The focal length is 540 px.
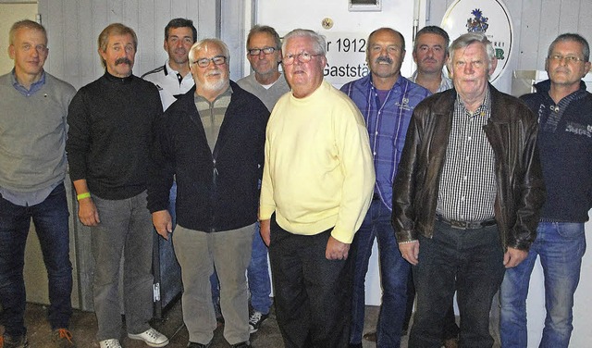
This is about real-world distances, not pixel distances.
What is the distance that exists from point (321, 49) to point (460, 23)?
169 cm

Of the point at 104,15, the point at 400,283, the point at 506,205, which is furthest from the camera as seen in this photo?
the point at 104,15

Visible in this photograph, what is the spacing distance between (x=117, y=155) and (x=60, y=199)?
52 cm

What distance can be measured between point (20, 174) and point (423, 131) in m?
2.06

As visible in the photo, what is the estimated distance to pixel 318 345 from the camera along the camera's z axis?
100 inches

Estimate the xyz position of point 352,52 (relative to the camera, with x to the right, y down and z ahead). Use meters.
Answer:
(0.39, -0.84, 3.74)

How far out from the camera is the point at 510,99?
2264 millimetres

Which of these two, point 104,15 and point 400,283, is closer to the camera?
point 400,283

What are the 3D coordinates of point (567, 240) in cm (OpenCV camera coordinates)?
(121, 30, 242)

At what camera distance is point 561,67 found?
237cm

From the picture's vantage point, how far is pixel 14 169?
9.30 feet

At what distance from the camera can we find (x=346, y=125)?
7.46 ft

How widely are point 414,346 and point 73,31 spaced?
3333 mm

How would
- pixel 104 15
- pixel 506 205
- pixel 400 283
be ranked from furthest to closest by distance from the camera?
pixel 104 15 > pixel 400 283 > pixel 506 205

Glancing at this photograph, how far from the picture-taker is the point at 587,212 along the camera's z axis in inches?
100

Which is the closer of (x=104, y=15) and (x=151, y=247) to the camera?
(x=151, y=247)

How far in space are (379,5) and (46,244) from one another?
2557 millimetres

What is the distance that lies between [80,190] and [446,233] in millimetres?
1813

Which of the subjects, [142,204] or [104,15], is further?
[104,15]

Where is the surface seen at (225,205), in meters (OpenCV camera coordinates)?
(-0.34, 0.15, 2.62)

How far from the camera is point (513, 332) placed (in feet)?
8.45

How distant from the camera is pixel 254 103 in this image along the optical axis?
2701mm

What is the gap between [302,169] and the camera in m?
2.34
